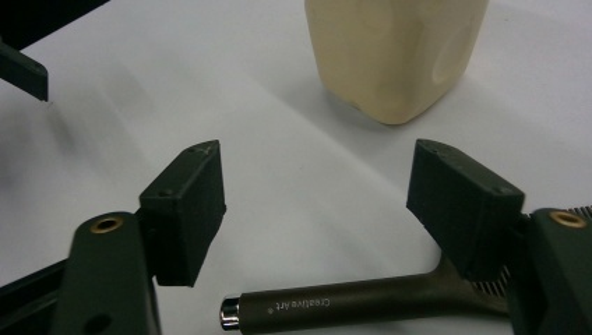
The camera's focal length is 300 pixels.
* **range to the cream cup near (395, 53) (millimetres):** 148
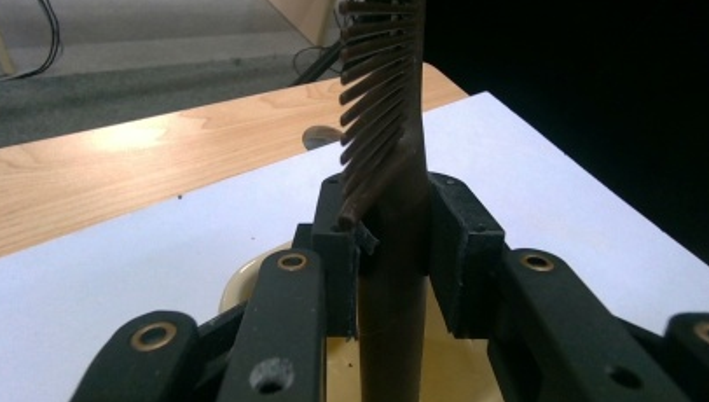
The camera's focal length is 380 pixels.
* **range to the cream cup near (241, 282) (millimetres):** 219
